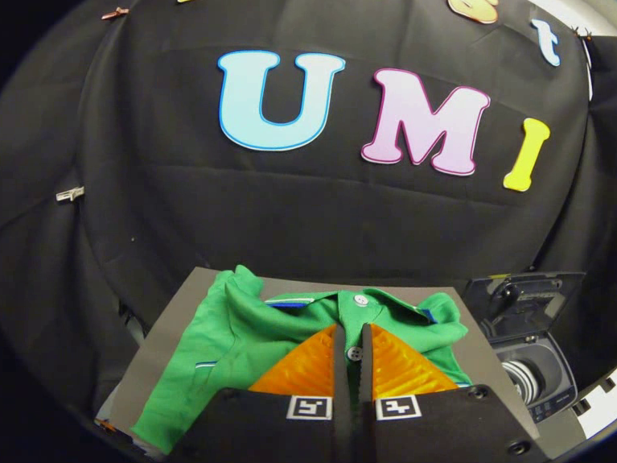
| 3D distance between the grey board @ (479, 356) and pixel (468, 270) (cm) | 74.5 |
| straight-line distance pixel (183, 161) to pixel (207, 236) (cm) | 27.0 |
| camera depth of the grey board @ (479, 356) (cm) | 20.0 |
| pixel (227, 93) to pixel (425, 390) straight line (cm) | 73.1 |
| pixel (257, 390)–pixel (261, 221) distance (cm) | 69.1 |
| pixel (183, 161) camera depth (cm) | 66.4 |
